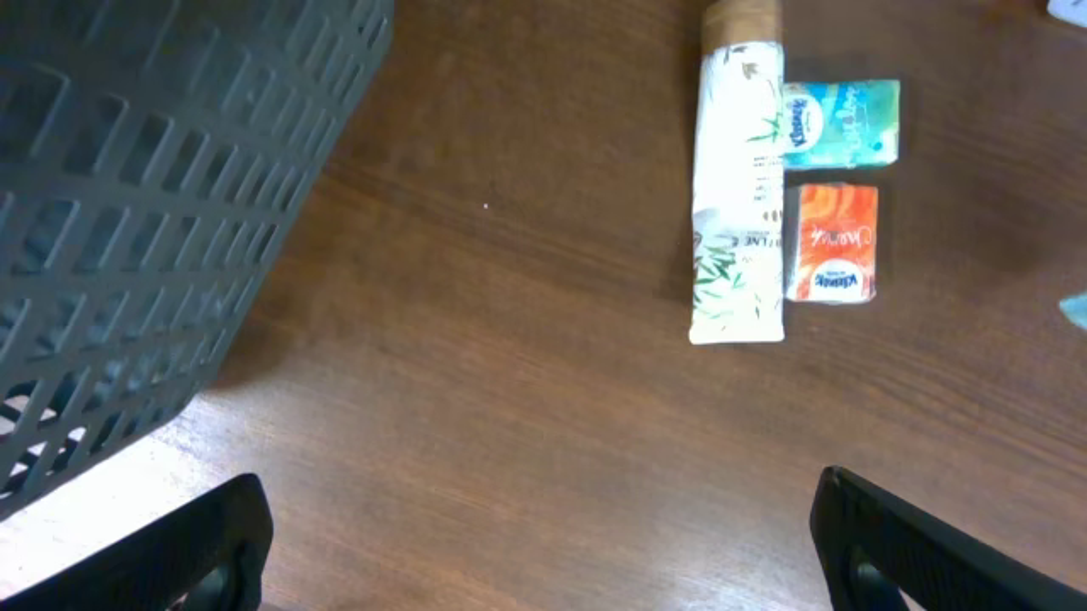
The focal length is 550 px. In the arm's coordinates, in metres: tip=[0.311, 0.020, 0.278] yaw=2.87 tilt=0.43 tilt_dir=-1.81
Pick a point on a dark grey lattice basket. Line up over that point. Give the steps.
Dark grey lattice basket: pixel (179, 100)
Spot straight below the gripper: (550, 345)
Offset right in the picture ≈ -0.135 m
Offset up in the picture ≈ 0.105 m
Picture right, in the arm's axes = (cos(yaw), sin(yaw)) = (cos(2.87), sin(2.87)) = (-0.963, 0.268)
Picture up, in the arm's axes = (-sin(yaw), cos(yaw)) = (-0.268, -0.963)
Move = offset right * picture right + offset up * picture up = -0.135 * (-0.963, 0.268) + 0.105 * (-0.268, -0.963) = (0.102, -0.137) m
Goal = tip + move = (0.311, 0.020) + (0.102, -0.137) = (0.413, -0.117) m
Distance to move = sqrt(0.102^2 + (-0.137)^2) = 0.171 m
Lined up to begin with (within 0.02 m)? 0.171 >= 0.02, so no
